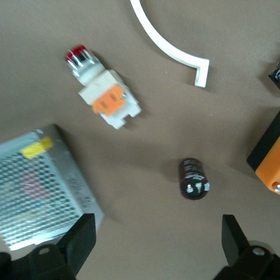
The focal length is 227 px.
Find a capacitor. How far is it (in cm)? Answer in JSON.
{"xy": [194, 179], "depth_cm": 22.4}
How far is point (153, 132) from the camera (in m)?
0.255
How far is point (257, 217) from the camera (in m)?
0.292
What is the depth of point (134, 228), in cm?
29.3
